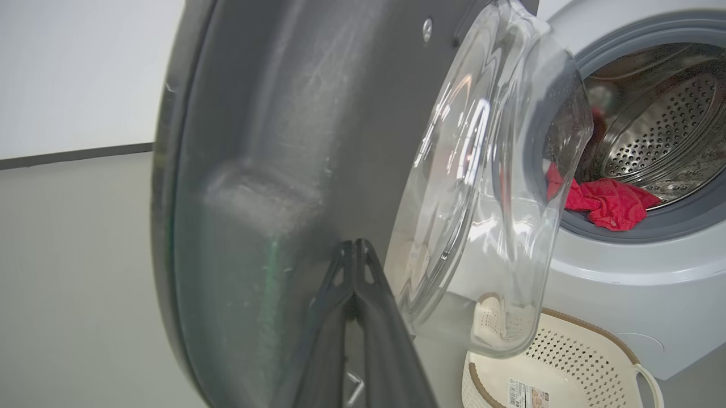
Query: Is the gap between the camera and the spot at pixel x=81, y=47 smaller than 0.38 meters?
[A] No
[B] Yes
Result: A
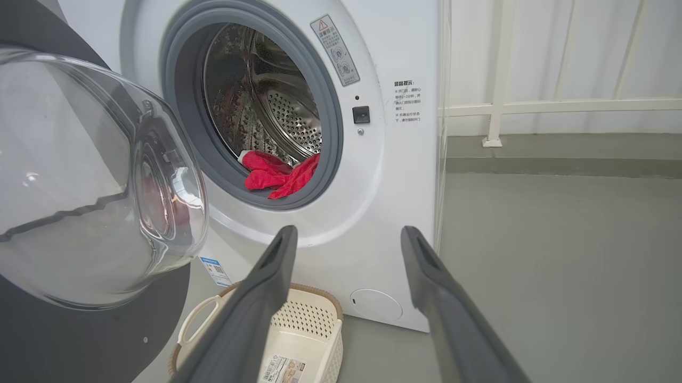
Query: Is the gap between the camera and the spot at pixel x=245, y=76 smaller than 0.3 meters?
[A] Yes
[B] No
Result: B
